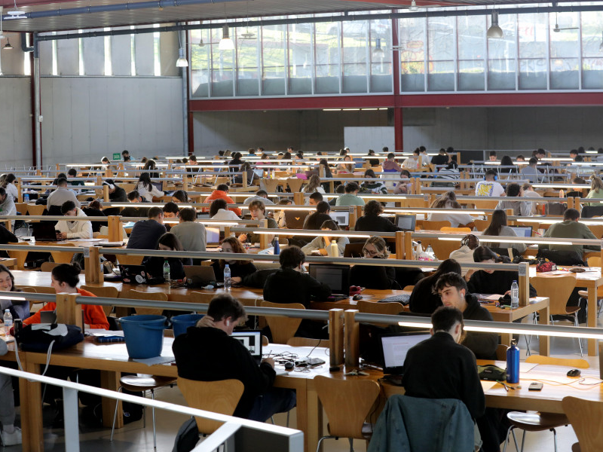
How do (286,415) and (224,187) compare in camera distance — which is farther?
(224,187)

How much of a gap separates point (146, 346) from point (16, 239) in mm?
5018

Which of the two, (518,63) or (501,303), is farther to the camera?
(518,63)

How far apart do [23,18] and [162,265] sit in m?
11.9

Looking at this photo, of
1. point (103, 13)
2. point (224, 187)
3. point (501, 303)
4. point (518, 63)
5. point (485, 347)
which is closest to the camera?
point (485, 347)

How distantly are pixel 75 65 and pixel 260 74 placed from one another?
17.0 ft

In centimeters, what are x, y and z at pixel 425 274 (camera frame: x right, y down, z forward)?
(107, 42, 733)

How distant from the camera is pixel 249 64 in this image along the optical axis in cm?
2484

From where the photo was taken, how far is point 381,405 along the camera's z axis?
404 centimetres

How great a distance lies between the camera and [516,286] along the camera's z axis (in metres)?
5.98

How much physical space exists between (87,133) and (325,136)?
29.8 feet

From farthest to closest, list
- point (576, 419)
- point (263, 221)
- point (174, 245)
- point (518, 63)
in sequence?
point (518, 63) > point (263, 221) > point (174, 245) > point (576, 419)

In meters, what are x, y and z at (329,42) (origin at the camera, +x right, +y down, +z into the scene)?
(0.76, -5.10, 23.64)

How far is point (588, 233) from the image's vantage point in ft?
26.5

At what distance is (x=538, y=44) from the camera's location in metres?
21.1

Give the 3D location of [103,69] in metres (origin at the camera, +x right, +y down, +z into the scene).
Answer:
(-5.54, -4.38, 23.82)

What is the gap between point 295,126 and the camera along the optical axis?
98.2ft

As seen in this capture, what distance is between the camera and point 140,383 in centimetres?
469

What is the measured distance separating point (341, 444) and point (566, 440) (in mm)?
1249

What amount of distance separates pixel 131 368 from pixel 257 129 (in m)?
24.3

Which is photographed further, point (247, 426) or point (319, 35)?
point (319, 35)

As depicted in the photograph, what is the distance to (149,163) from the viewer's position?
52.5 ft

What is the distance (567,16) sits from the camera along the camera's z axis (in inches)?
819
